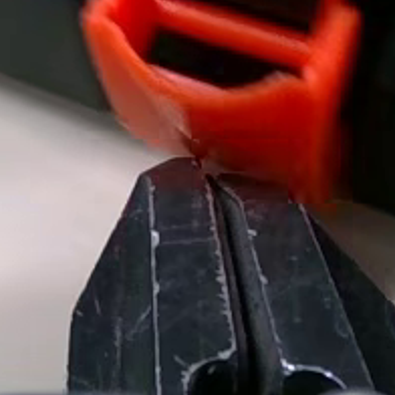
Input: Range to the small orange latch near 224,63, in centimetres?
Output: 8.4 cm
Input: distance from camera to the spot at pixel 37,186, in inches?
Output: 4.3 in
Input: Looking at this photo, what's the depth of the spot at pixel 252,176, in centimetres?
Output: 8.9 cm
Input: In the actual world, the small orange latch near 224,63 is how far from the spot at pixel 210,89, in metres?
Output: 0.005 m
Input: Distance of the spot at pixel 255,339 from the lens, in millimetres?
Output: 65 mm
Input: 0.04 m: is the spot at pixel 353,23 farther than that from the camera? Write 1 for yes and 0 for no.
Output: 1
